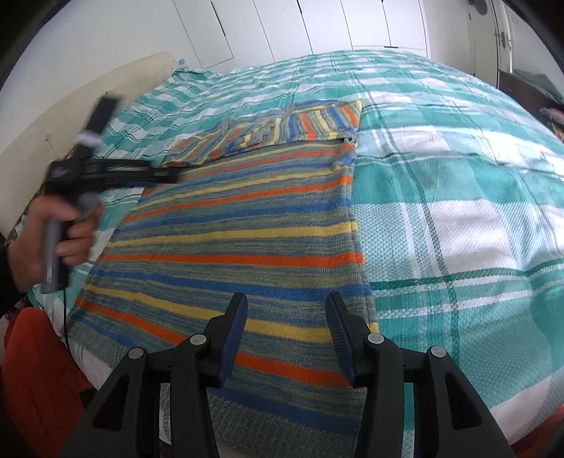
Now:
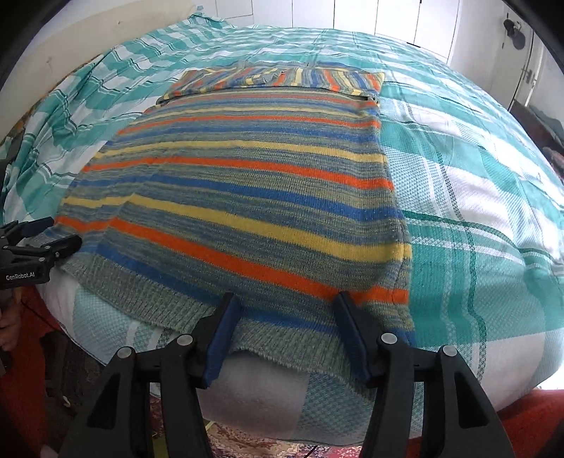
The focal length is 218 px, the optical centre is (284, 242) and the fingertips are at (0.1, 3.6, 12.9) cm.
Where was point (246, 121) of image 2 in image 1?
[225, 205]
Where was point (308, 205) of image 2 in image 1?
[275, 296]
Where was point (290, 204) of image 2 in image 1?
[258, 298]
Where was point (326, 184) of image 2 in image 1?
[292, 271]
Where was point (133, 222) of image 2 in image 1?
[141, 318]
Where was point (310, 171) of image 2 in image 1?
[277, 260]
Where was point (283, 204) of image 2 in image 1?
[253, 298]
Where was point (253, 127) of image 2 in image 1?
[230, 212]
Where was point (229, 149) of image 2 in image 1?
[210, 243]
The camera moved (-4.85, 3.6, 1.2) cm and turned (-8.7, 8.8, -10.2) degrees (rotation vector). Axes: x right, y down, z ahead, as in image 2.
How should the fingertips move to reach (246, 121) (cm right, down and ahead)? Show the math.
Same point in image 1: (225, 205)
Lens distortion: noticeable, but triangulation still works here
Corrected for the turn = (225, 205) rotated by (8.7, -8.8, 10.2) degrees = (195, 153)
Parallax in x = 195 - 246 = -51 px
Pixels from centre = 195 - 284 = -89 px
Depth = (focal length × move right - pixels from centre × move ahead) / parallax = (218 × (-4.85) - (-89) × 1.2) / (-51) = (-1057.3 - (-106.8)) / (-51) = -950.5 / (-51) = 18.6 cm
Right of the camera ≈ -3.7 cm
Down from the camera ≈ -11.8 cm
Offset = (right, down, depth) - fingertips = (-3.7, -11.8, 18.6) - (0.1, 3.6, 12.9) = (-3.8, -15.4, 5.7) cm
Would the fingertips close on that exact spot? no
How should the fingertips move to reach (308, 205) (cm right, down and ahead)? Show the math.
Same point in image 1: (275, 296)
Lens distortion: small
Corrected for the turn = (275, 296) rotated by (8.7, -8.8, 10.2) degrees = (235, 257)
Parallax in x = 235 - 308 = -73 px
Pixels from centre = 235 - 284 = -49 px
Depth = (focal length × move right - pixels from centre × move ahead) / parallax = (218 × (-4.85) - (-49) × 1.2) / (-73) = (-1057.3 - (-58.8)) / (-73) = -998.5 / (-73) = 13.7 cm
Right of the camera = (x - centre x) × depth / focal length = (308 - 284) × 13.7 / 218 = 1.5 cm
Down from the camera = (y - centre y) × depth / focal length = (205 - 242) × 13.7 / 218 = -2.3 cm
Offset = (right, down, depth) - fingertips = (1.5, -2.3, 13.7) - (0.1, 3.6, 12.9) = (1.4, -5.9, 0.8) cm
Would the fingertips close on that exact spot? no
